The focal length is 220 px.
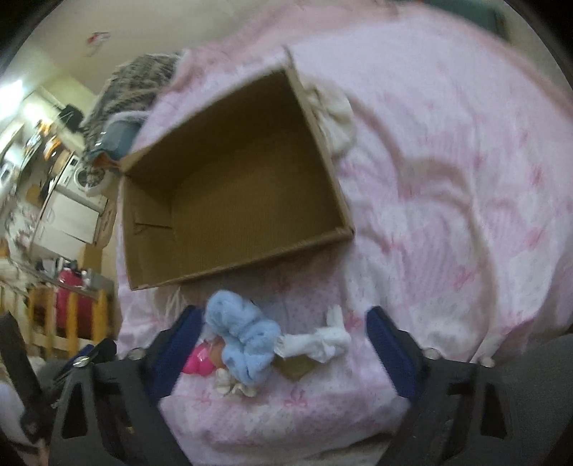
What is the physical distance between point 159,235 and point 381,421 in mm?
387

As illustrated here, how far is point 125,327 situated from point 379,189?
51.4cm

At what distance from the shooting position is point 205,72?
73.3cm

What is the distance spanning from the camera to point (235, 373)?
0.625 ft

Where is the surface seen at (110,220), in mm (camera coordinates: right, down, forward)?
(-1904, -303, 1852)

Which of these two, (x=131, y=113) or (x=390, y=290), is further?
(x=131, y=113)

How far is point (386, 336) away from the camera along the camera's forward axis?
0.284ft

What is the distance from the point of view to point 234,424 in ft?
0.613

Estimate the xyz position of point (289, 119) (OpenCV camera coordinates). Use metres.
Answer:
(0.006, -0.176, 0.266)

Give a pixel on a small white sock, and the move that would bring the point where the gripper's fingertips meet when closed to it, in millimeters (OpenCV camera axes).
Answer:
(322,341), offset (31, 42, 46)

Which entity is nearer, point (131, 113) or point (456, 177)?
point (456, 177)

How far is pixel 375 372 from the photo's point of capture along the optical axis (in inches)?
6.38

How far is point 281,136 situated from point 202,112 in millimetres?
115

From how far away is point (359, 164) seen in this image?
277mm

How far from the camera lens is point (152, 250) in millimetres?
298

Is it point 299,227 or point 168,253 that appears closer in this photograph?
point 299,227

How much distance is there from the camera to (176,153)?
27.0 centimetres

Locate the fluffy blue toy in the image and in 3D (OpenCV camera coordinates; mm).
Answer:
(243, 337), at (-38, 82, 190)

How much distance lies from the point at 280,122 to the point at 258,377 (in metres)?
0.307
